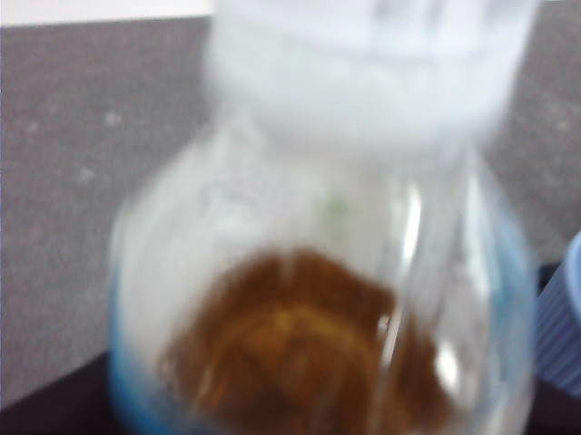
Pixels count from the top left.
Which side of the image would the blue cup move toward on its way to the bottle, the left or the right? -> left
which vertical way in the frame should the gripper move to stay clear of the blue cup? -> up
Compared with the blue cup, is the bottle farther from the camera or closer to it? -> farther
